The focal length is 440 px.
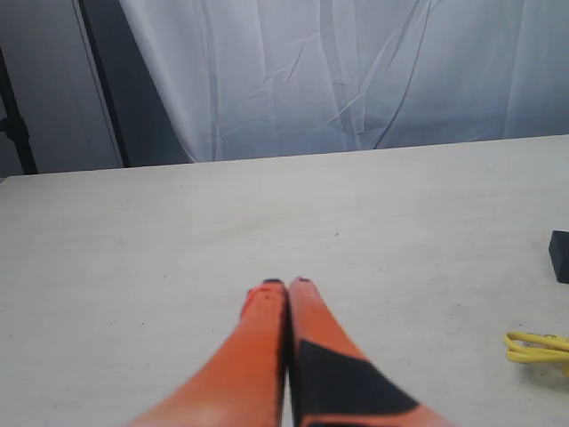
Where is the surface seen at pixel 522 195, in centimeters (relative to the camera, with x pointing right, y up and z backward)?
(29.3, -0.2, -54.1)

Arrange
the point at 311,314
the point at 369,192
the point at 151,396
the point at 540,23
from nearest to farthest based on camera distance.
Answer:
the point at 311,314
the point at 151,396
the point at 369,192
the point at 540,23

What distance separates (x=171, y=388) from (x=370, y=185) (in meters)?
0.368

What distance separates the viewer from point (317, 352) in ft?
0.262

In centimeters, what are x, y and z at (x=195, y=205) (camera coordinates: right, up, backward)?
(-11.7, -1.6, -58.1)

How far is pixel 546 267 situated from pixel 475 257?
0.062 m

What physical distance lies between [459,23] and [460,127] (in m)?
0.178

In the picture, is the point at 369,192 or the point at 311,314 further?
the point at 369,192

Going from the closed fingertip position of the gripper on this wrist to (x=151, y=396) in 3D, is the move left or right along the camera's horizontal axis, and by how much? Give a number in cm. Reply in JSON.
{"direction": "left", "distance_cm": 9.9}

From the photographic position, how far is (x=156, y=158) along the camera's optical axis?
3.355ft

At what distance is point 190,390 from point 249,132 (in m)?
0.725

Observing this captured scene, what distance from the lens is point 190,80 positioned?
0.734 m

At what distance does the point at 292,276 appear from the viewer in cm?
43.6

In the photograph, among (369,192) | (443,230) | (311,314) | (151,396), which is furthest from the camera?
(369,192)

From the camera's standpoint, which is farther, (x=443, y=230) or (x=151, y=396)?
(x=443, y=230)

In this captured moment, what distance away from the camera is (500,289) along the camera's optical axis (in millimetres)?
397

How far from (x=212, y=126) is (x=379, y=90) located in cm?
29.4

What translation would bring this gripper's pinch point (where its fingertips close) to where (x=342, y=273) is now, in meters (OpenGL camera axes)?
(0.057, -0.047, -0.313)

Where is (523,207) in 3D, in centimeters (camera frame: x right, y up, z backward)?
(28.0, -1.6, -51.6)

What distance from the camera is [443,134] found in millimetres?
792

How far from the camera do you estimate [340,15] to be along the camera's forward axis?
2.279 ft

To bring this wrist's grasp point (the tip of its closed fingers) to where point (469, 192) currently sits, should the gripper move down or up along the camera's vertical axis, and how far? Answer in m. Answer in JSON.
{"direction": "up", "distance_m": 0.033}

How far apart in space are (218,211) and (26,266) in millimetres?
221

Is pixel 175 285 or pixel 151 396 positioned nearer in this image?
pixel 151 396

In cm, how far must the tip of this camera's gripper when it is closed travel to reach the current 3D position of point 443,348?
27.1

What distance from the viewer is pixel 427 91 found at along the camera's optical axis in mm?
754

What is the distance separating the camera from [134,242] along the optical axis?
1.685 feet
